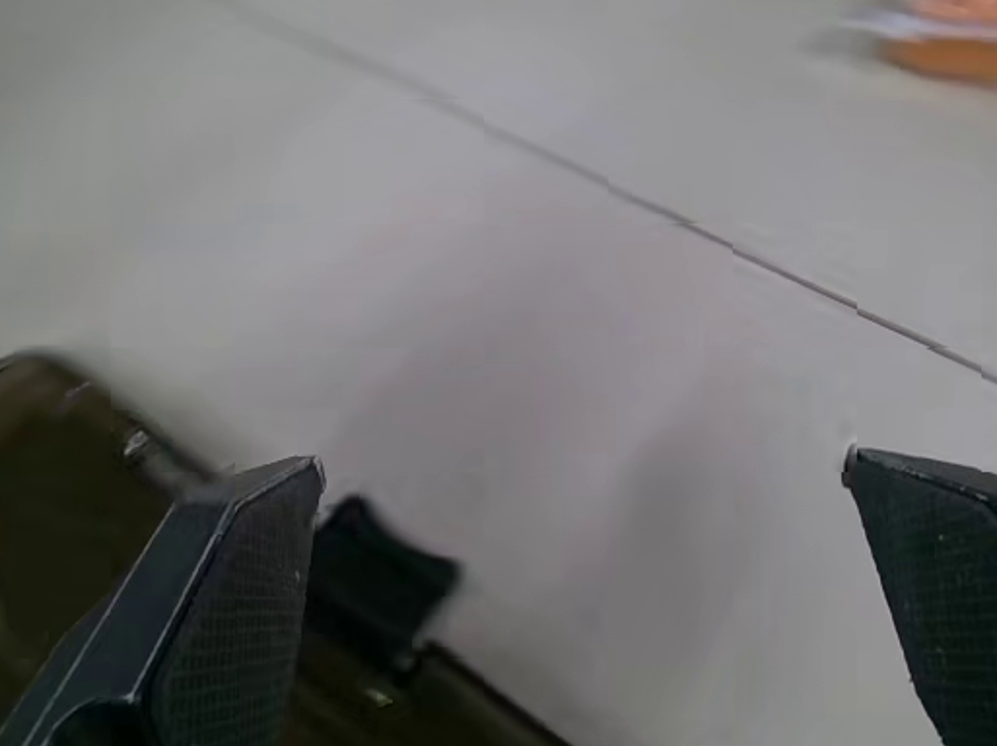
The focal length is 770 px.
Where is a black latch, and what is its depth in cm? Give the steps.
Location: (372, 579)
Edges: (338, 635), (400, 538)
Apparent size = √((400 − 338)² + (635 − 538)²) = 115 px
Physical size ≈ 2.6 cm
Distance from the camera = focal length × physical size ÷ apparent size = 770 × 2.6 ÷ 115 = 17.4 cm
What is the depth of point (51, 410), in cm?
18.4
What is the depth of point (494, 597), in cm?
17.1
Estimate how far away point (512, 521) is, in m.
0.181
